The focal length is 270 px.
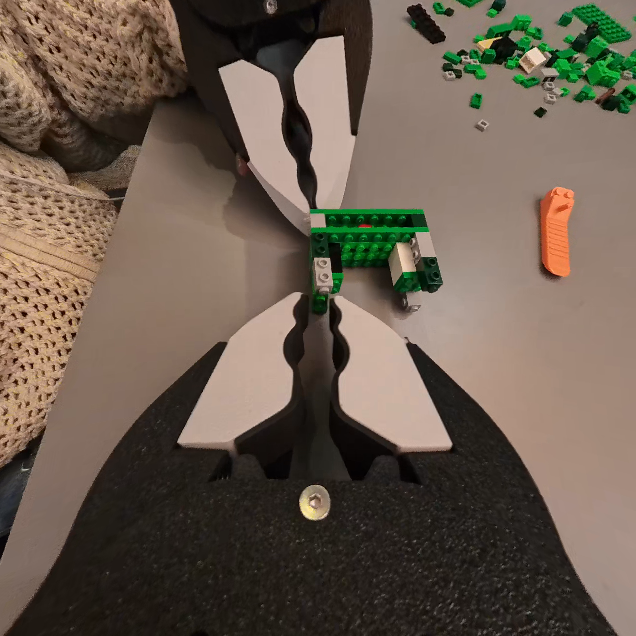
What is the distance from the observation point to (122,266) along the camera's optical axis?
0.16 metres

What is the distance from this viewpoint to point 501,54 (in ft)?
0.84

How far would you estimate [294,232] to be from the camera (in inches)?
6.97

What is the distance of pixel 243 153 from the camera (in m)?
0.14

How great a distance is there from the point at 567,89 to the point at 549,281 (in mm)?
219

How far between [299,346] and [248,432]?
0.05 m

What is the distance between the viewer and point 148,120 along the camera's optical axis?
0.23 m

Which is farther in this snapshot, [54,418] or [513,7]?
[513,7]

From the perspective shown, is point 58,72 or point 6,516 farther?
point 6,516

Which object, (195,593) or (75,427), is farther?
(75,427)

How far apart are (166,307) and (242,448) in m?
0.12

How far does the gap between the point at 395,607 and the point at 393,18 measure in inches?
16.84

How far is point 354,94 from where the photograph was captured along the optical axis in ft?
0.45

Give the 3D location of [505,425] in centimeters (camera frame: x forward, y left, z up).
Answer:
(14.6, -10.3, -5.9)

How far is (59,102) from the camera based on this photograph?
20.1cm

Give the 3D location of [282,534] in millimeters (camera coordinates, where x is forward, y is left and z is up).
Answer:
(45, 6, -37)

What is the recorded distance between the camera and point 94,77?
192 mm
